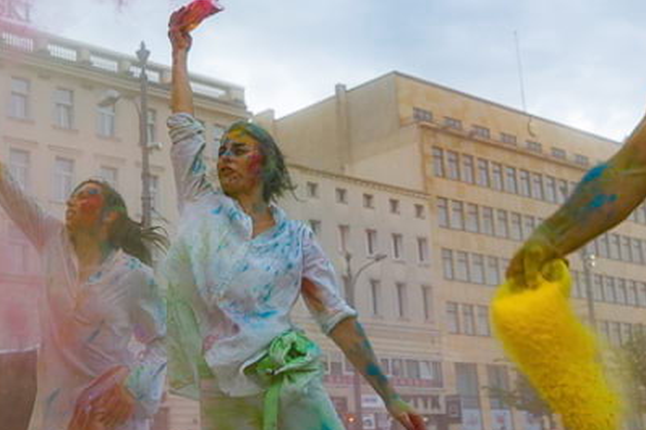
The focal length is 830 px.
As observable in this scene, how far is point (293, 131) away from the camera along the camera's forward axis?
2145 inches

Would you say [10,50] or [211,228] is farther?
[10,50]

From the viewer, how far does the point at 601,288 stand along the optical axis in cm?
5743

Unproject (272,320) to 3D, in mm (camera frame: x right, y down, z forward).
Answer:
(-211, 433, 3426)

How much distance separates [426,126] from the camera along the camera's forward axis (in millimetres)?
49784

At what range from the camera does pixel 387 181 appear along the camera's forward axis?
1957 inches

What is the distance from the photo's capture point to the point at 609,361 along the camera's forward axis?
8.03 feet

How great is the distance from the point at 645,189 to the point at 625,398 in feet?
2.10

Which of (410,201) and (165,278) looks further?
(410,201)

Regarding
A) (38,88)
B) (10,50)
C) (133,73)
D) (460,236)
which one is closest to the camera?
(10,50)

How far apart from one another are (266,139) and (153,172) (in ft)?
85.6

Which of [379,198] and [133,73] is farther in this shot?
[379,198]

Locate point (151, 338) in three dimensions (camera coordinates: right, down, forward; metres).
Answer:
(-0.91, 0.66, 4.32)

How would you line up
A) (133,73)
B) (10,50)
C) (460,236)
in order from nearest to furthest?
(10,50) → (133,73) → (460,236)

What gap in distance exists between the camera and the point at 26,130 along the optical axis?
20.1 m

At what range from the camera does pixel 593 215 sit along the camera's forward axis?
2.30m

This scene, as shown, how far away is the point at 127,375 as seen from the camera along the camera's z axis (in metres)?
4.09

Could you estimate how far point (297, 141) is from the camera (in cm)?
5445

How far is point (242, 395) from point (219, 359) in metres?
0.17

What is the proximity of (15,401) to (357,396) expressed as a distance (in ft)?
97.1

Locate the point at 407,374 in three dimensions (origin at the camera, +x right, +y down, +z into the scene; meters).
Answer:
(4.31, 8.50, 46.06)

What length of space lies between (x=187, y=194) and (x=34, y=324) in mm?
4625

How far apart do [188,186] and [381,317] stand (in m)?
42.8
